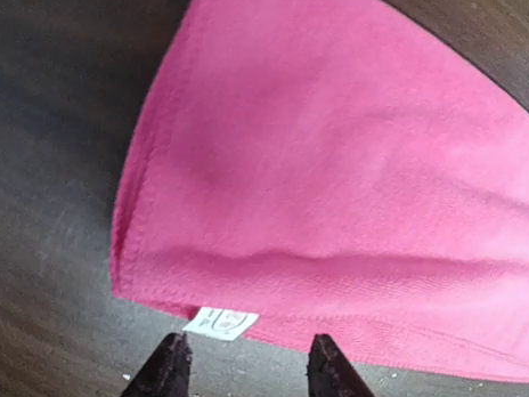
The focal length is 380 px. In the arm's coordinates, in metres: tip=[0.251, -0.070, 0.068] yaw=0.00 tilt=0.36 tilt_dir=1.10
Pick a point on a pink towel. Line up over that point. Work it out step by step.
Pink towel: pixel (331, 177)
Where the gripper would land: (226, 284)
Gap right in the picture ~ 0.042 m
Gap up in the picture ~ 0.038 m
Picture right, in the arm's axes = (cos(yaw), sin(yaw)) = (cos(0.00), sin(0.00)) = (1.000, 0.000)
Picture up, in the arm's axes = (-sin(yaw), cos(yaw)) = (0.000, 1.000)
Move = gap right * picture right + gap up * picture up = 0.042 * (1.000, 0.000) + 0.038 * (0.000, 1.000) = (0.042, 0.038) m
Goal = tip + move = (0.251, -0.070) + (0.042, 0.038) = (0.293, -0.032) m
Length of the move = sqrt(0.042**2 + 0.038**2) = 0.057 m
Lined up to begin with (within 0.02 m)? 0.057 >= 0.02, so no
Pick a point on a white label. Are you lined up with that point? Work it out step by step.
White label: pixel (212, 322)
Where the gripper would land: (226, 284)
Gap right in the picture ~ -0.006 m
Gap up in the picture ~ -0.022 m
Picture right, in the arm's axes = (cos(yaw), sin(yaw)) = (cos(0.00), sin(0.00)) = (1.000, 0.000)
Picture up, in the arm's axes = (-sin(yaw), cos(yaw)) = (0.000, 1.000)
Move = gap right * picture right + gap up * picture up = -0.006 * (1.000, 0.000) + (-0.022) * (0.000, 1.000) = (-0.006, -0.022) m
Goal = tip + move = (0.251, -0.070) + (-0.006, -0.022) = (0.245, -0.092) m
Length of the move = sqrt((-0.006)**2 + (-0.022)**2) = 0.023 m
Lined up (within 0.02 m)? 0.023 >= 0.02, so no
